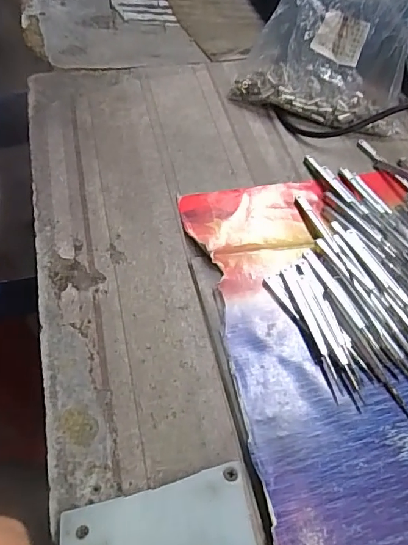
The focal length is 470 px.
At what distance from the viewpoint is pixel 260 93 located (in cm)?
43.8

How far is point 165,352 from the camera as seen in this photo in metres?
0.300

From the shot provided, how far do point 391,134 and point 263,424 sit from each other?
1.000ft

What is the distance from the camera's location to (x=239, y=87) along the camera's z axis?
0.445 meters

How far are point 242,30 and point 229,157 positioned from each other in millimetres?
219

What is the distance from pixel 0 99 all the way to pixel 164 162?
0.286 meters

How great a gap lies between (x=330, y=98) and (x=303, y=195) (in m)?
0.115

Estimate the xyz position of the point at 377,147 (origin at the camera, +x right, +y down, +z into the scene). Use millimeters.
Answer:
(161, -116, 425)

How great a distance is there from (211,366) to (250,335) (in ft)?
0.108

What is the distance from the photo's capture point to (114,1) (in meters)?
0.543

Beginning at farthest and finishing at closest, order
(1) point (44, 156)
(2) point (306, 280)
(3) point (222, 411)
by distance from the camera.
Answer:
1. (1) point (44, 156)
2. (2) point (306, 280)
3. (3) point (222, 411)

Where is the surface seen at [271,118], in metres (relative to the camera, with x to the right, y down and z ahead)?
(0.064, -0.146, 0.437)

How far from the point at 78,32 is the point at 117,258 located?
0.307 m

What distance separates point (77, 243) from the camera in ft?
1.125

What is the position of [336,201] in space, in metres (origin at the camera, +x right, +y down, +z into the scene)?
(0.108, -0.058, 0.374)

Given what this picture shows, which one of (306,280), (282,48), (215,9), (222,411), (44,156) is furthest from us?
(215,9)

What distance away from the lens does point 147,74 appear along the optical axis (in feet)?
1.525

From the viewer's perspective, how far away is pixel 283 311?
32.0 cm

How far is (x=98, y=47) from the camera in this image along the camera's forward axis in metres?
0.487

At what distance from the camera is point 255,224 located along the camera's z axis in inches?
14.30

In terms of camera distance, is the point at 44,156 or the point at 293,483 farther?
the point at 44,156

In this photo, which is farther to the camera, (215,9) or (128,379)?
(215,9)

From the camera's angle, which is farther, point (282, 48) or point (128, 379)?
point (282, 48)
